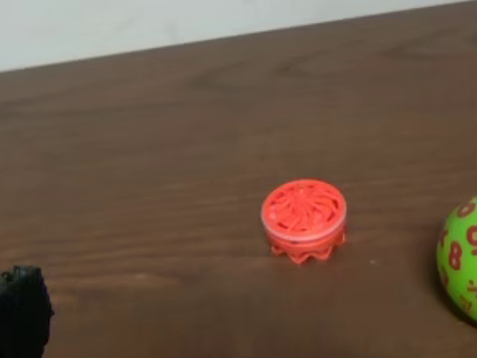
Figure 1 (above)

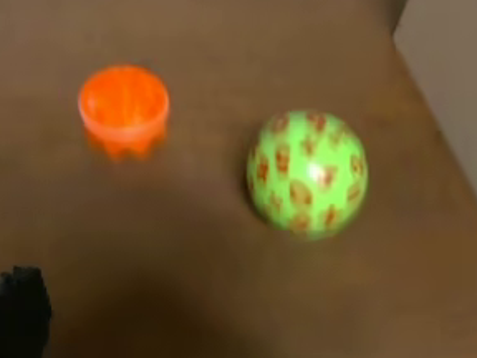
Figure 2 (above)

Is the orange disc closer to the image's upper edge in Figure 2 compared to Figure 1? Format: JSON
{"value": "yes"}

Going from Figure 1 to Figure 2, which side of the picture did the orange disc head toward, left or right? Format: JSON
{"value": "left"}

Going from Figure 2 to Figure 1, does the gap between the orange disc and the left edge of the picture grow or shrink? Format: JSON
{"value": "grow"}

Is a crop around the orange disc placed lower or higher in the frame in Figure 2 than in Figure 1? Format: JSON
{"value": "higher"}

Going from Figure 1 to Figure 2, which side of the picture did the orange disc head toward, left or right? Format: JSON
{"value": "left"}

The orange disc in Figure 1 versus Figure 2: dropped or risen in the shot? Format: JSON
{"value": "dropped"}

